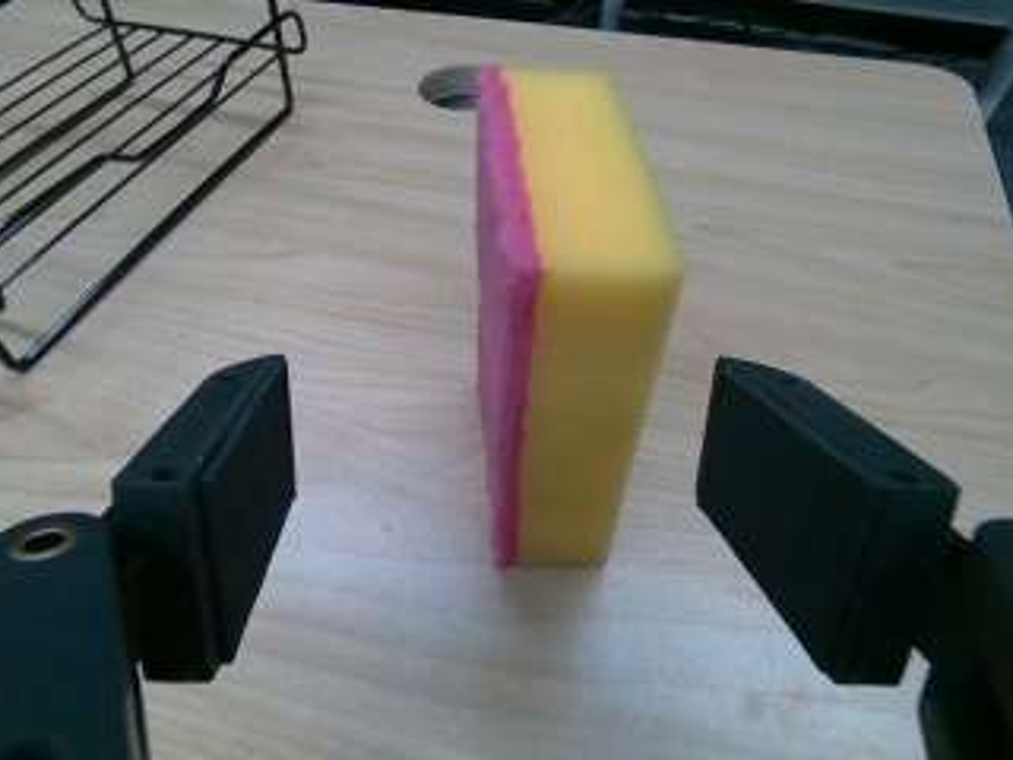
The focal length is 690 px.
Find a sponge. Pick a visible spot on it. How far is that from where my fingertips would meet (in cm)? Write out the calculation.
Where the fingertips would meet: at (496, 419), depth ≈ 11.2 cm
Sponge: at (577, 299), depth ≈ 11.6 cm
Forward = object depth - fingertip depth = 11.6 - 11.2 = 0.4 cm
Right of the fingertips ≈ 1.4 cm
Down from the fingertips ≈ -2.0 cm
Total distance = √(forward² + right² + down²) = √(0.4² + 1.4² + (-2.0)²) = 2.5 cm
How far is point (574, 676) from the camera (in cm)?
17.4
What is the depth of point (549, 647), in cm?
17.9
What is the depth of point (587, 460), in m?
0.15
